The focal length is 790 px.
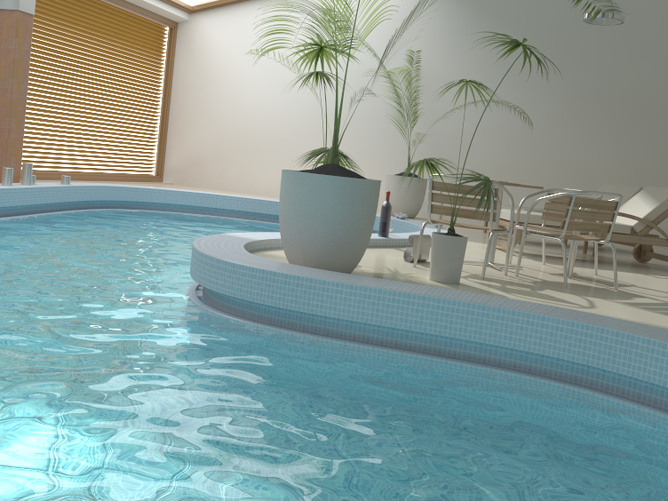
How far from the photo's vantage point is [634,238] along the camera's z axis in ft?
26.8

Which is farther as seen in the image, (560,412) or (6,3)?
(6,3)

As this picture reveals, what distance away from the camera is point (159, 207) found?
11.5m

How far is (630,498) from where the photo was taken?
2634 mm

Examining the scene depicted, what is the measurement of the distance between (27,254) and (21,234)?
4.17ft

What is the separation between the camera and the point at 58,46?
1168cm

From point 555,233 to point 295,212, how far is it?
109 inches

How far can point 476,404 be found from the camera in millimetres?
3501

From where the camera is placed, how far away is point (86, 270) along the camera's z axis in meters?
5.74

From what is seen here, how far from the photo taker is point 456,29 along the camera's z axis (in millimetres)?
13008

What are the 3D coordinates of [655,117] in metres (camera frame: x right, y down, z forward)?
(4.94, -2.05, 12.23)

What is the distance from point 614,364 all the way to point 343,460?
1.79 m

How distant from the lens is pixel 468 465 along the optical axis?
2.75 m

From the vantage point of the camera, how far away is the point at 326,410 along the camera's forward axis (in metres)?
3.16

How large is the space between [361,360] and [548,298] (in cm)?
172

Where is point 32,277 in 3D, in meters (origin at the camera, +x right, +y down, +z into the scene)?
(-2.02, 0.18, 5.22)

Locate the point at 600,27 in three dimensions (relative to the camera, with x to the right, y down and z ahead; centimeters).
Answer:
(416, -350, 1236)

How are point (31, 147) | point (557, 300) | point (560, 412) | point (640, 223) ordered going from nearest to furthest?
point (560, 412) → point (557, 300) → point (640, 223) → point (31, 147)

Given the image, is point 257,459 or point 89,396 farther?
point 89,396

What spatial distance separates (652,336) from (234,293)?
89.0 inches

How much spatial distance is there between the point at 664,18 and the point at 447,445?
11.1 metres

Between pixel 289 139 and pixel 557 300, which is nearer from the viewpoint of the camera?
pixel 557 300

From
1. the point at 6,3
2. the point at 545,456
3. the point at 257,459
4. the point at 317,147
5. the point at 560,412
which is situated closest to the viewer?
the point at 257,459
